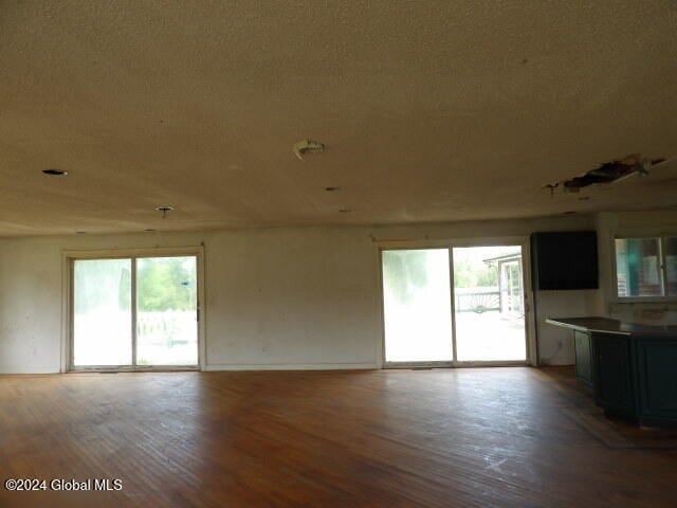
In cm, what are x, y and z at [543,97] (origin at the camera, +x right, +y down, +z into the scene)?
(110, -84, 232)

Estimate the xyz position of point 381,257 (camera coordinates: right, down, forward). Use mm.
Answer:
(735, 64, 7395)

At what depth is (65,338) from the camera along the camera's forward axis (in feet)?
25.2

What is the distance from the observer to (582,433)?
3988mm

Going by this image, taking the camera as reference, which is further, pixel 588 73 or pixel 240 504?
pixel 240 504

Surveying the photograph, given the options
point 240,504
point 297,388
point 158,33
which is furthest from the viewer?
point 297,388

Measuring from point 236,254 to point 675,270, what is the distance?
6.94m

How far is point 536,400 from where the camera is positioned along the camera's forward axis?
5059 millimetres

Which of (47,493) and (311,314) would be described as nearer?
(47,493)

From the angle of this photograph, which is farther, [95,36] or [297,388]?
[297,388]

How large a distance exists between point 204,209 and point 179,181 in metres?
1.47

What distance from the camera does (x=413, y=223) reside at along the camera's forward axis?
727 centimetres

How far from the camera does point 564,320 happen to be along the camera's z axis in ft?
18.1

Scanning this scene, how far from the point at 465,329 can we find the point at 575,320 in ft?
6.73

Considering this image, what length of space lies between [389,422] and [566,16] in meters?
3.86

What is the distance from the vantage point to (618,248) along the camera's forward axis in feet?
21.9

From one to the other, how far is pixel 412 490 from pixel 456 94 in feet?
8.50

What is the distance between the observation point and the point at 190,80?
2.04 metres

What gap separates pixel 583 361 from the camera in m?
5.25

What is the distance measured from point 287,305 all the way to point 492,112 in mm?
5458

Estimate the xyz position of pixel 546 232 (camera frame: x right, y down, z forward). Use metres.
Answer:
(3.39, -0.35, 7.02)

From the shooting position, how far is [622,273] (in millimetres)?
6641

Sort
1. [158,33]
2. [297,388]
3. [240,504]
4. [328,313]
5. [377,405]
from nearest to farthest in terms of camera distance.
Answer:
[158,33]
[240,504]
[377,405]
[297,388]
[328,313]
